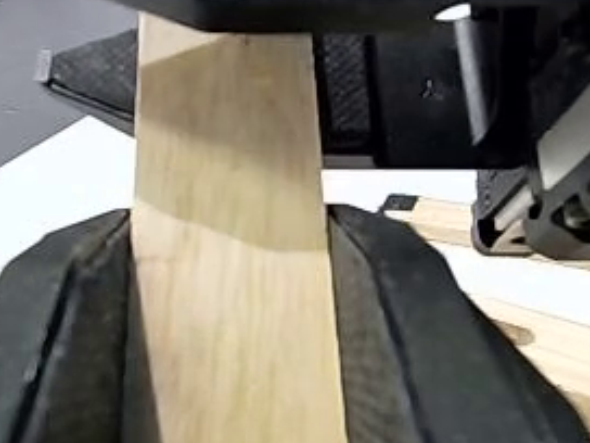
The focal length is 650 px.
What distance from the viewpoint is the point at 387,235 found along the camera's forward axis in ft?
0.271

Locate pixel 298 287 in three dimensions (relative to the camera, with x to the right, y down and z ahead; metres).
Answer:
(0.000, 0.009, 0.089)

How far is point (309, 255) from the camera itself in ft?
0.297

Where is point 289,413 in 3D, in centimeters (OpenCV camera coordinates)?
(-0.1, 2.4, 8.2)

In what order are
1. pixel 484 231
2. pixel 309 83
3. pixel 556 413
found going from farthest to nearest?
pixel 484 231
pixel 309 83
pixel 556 413

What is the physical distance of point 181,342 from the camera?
85 millimetres

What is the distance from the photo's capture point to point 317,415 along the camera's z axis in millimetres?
82

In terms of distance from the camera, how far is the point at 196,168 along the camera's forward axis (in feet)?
0.314

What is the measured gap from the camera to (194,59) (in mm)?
103

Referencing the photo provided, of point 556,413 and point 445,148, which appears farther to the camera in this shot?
point 445,148

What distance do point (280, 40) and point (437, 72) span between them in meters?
0.041

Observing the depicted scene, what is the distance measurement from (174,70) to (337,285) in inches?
1.70

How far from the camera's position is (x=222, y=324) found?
3.40 inches

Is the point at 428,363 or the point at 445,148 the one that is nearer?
the point at 428,363

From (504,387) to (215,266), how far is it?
0.139 feet

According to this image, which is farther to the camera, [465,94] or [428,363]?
[465,94]

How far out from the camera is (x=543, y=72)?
0.113m

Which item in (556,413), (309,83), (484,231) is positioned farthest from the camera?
(484,231)

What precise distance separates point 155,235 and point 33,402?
0.035 metres

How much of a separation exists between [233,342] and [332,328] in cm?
1.3

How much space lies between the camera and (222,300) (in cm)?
8.8

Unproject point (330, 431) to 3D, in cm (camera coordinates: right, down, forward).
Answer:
(0.4, 2.6, 8.2)

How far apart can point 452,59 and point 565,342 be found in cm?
19.6
